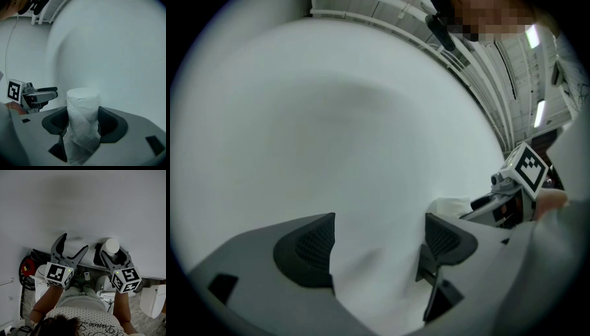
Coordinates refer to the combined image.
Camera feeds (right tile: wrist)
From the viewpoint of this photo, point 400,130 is 196 millimeters away.
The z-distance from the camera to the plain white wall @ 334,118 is 146 millimeters.
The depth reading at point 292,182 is 103 millimeters.
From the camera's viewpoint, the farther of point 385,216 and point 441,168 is point 441,168.
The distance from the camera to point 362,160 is 148 millimeters.
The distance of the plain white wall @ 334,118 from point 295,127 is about 64 millimeters.
